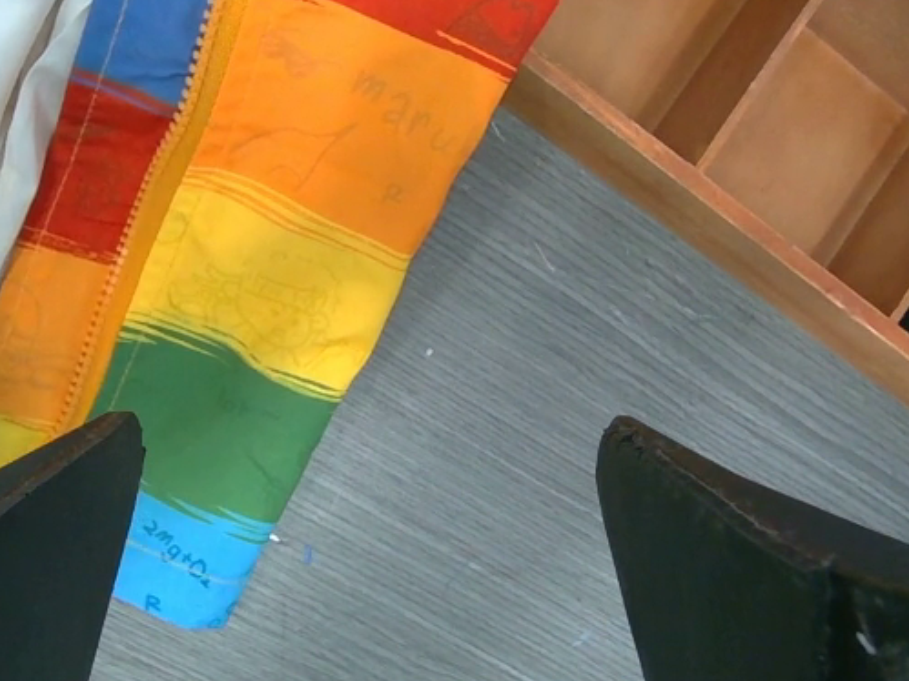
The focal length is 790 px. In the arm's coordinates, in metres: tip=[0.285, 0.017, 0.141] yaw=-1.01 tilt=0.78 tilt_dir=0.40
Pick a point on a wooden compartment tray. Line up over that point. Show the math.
Wooden compartment tray: pixel (782, 126)
Spot straight below the gripper: (317, 359)
Gap right in the picture ≈ 0.171 m
Gap up in the picture ≈ 0.080 m
Picture right, in the arm's axes = (cos(yaw), sin(yaw)) = (cos(-1.01), sin(-1.01)) = (0.532, -0.847)
Picture up, in the arm's axes = (-sin(yaw), cos(yaw)) = (0.847, 0.532)
Move = gap right × picture right + gap up × picture up = 0.171 × (0.532, -0.847) + 0.080 × (0.847, 0.532) = (0.159, -0.102) m
New position = tip + move = (0.285, 0.017) + (0.159, -0.102) = (0.444, -0.085) m
Distance to move = √(0.159² + (-0.102)²) = 0.189 m
Lined up before moving (within 0.02 m)? 0.189 ≥ 0.02, so no
